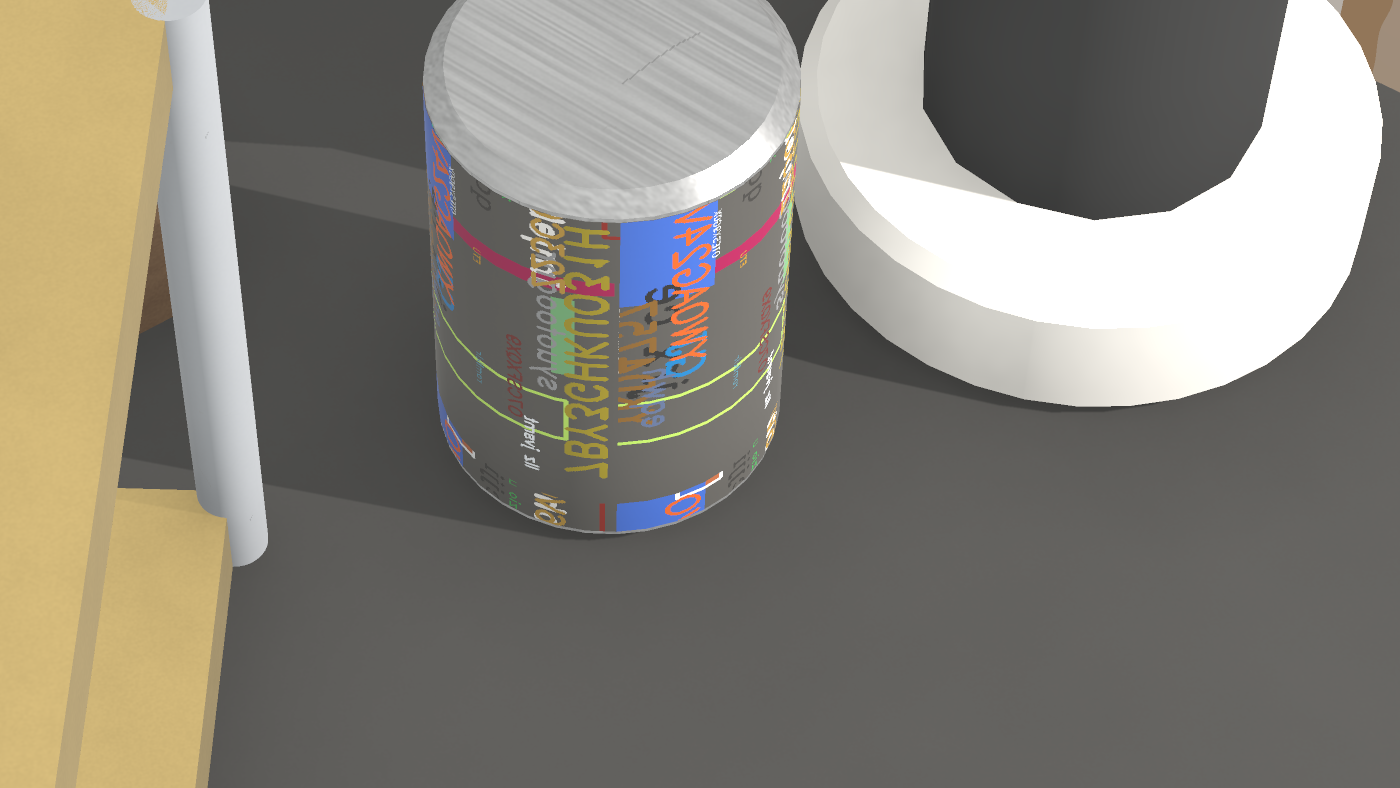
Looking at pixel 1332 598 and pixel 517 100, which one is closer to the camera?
pixel 517 100

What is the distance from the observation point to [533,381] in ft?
2.505

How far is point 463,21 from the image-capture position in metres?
0.744

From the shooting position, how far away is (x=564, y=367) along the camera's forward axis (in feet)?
2.482

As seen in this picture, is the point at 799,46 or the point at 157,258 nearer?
the point at 157,258

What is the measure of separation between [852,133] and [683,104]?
4.09 inches

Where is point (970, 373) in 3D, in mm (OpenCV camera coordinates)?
(59, -4, 824)

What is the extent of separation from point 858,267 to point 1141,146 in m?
0.069

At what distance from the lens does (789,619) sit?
0.792 metres

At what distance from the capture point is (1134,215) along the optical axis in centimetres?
81.7

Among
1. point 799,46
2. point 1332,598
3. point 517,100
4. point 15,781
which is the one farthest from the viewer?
point 799,46

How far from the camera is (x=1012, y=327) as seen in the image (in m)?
0.807

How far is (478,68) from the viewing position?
737mm

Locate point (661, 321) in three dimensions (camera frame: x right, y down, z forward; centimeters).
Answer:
(-0.8, -1.4, 74.6)

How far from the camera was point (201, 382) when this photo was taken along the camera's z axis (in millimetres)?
748

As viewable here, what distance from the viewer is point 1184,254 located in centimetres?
81.0

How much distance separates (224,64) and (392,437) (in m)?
0.117

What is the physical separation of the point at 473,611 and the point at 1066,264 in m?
0.146

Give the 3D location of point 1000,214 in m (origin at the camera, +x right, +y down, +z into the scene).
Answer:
(0.065, -0.039, 0.816)

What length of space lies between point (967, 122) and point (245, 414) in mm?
169

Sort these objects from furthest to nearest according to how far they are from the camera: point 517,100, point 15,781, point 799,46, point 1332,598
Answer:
point 799,46 → point 1332,598 → point 517,100 → point 15,781

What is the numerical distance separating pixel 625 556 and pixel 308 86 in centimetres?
15.2

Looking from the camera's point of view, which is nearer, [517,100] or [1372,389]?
[517,100]
